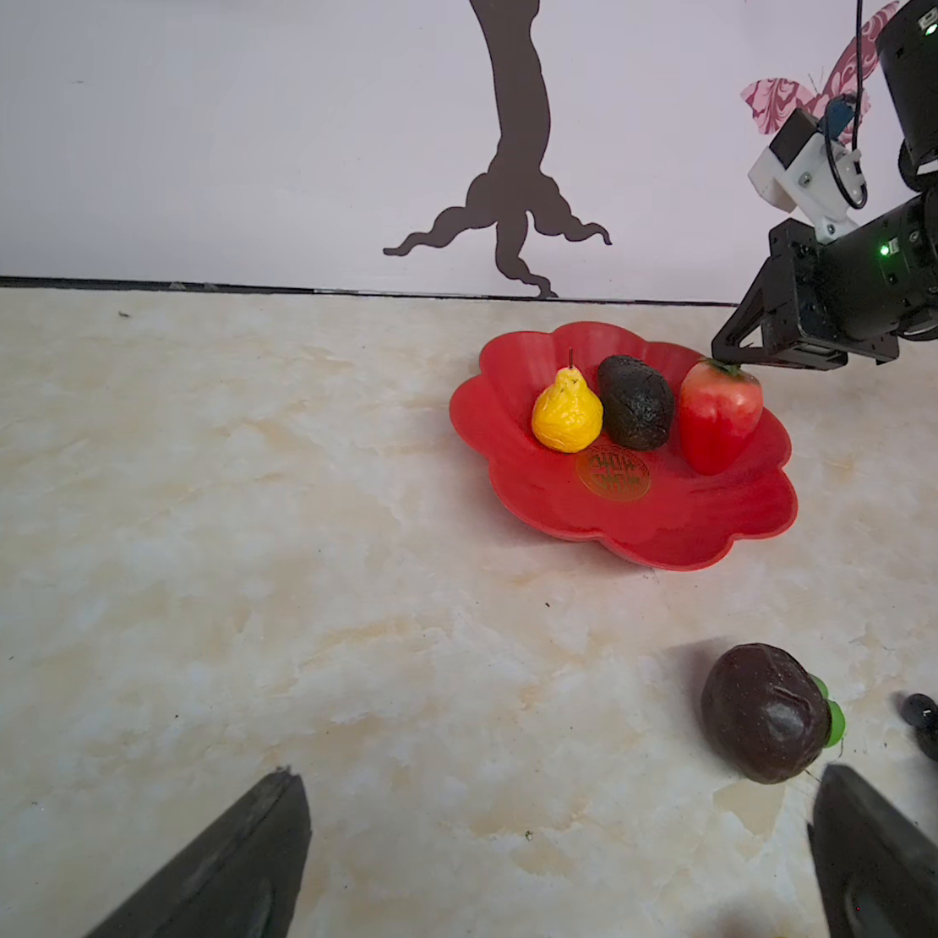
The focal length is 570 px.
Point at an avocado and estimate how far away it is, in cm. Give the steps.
Position in the image: (637, 396)
Edge pixels: (631, 356), (644, 450)
Span in the image = √((644 - 631)² + (450 - 356)²) = 95 px
True span ≈ 7.1 cm
Distance from the camera = focal length · true span / span in the image = 570 · 7.1 / 95 = 42.6 cm
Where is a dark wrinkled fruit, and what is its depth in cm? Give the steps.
Position in the image: (766, 713)
Edge pixels: (721, 754), (805, 670)
Span in the image = √((805 - 721)² + (754 - 670)²) = 119 px
True span ≈ 5.7 cm
Distance from the camera = focal length · true span / span in the image = 570 · 5.7 / 119 = 27.3 cm
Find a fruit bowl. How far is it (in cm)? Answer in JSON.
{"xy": [671, 516], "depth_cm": 42.2}
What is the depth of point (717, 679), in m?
0.29
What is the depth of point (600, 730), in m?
0.30
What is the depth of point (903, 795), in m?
0.31
